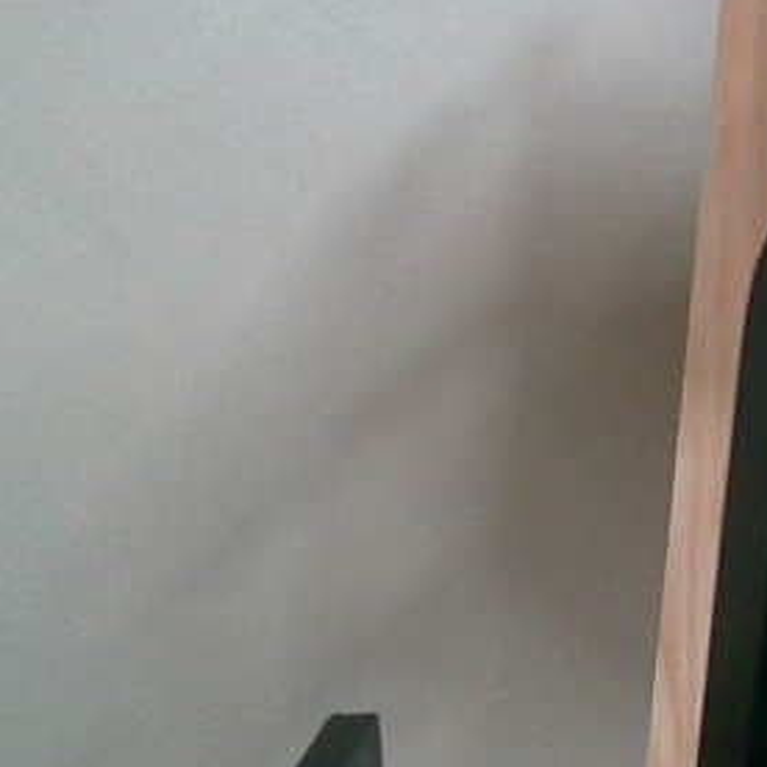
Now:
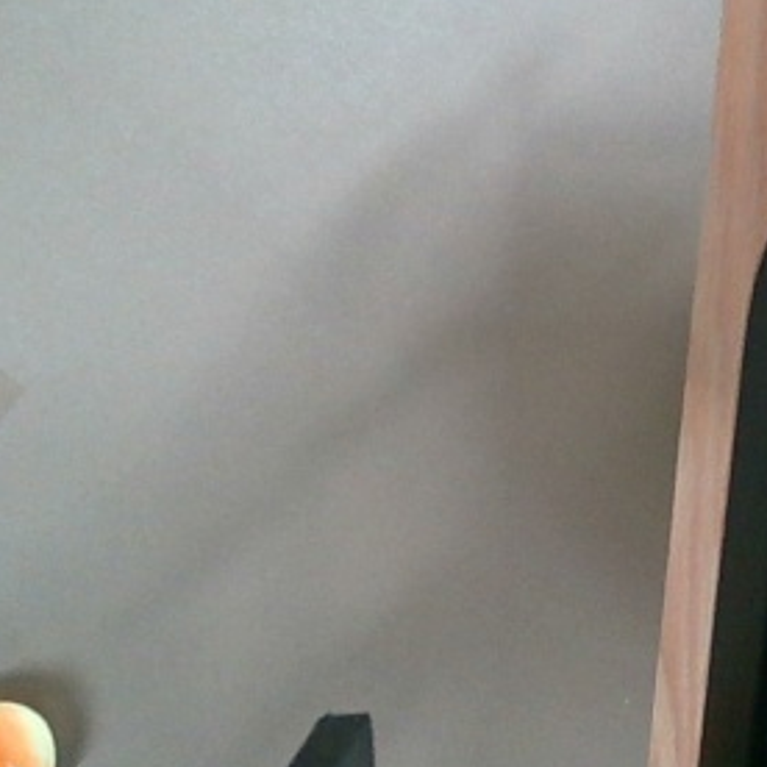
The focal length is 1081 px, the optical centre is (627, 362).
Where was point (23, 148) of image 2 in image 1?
out of view
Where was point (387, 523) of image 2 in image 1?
[233, 517]
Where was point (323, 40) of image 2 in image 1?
[144, 6]
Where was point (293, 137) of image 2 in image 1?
[114, 110]
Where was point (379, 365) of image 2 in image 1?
[218, 351]
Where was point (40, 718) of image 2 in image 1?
out of view
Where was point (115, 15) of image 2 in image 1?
out of view
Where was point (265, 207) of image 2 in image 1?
[86, 184]
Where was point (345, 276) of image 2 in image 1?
[178, 257]
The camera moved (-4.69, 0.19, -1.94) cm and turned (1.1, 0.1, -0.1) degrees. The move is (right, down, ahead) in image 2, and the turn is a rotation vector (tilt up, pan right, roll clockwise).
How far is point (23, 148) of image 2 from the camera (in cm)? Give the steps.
Match in image 1: out of view, so can't triangulate
Estimated depth ≈ 31.1 cm
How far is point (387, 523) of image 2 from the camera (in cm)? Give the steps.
Match in image 1: (233, 517)
Lens distortion: small
Without the rotation = (233, 517) rotated by (-1.1, -0.1, 0.1) degrees = (229, 538)
Parallax in x = 229 - 387 = -158 px
Pixels from centre = 229 - 627 = -398 px
Depth = (focal length · move right - pixels from centre · move ahead) / parallax = (1081 · (-4.69) - (-398) · (-1.94)) / (-158) = (-5069.89 - 772.12) / (-158) = -5842.01 / (-158) = 37.0 cm
